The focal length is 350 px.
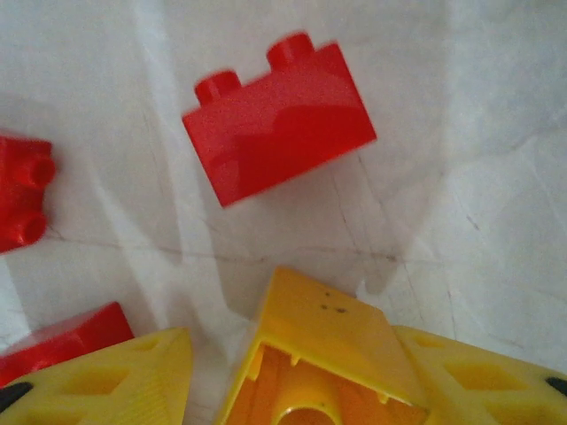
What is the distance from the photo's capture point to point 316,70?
0.062 meters

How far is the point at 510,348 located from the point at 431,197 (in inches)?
1.94

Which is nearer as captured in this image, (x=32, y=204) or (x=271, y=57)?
(x=271, y=57)

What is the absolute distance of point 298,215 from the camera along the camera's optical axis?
96 mm

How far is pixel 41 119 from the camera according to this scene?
0.321 feet

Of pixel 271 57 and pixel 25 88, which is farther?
pixel 25 88

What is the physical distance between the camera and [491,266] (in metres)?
0.094

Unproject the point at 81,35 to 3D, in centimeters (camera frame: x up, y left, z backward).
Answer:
(4.8, 5.4, -9.4)

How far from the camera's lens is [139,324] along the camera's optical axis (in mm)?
104

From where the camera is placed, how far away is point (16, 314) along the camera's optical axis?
10.7 cm

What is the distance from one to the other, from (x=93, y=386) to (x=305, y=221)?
0.203ft

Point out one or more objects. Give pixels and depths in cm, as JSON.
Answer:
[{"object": "yellow-orange brick", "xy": [324, 340], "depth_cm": 6.8}, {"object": "two-stud red brick", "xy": [278, 120], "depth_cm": 6.3}]

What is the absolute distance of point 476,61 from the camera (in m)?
0.087

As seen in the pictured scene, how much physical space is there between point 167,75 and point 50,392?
3.03 inches

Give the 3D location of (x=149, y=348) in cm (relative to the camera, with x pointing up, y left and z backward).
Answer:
(-3.1, 3.0, -7.9)

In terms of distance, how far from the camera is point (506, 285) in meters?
0.095

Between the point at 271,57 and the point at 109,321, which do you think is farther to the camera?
the point at 109,321

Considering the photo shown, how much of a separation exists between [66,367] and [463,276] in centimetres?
9.8
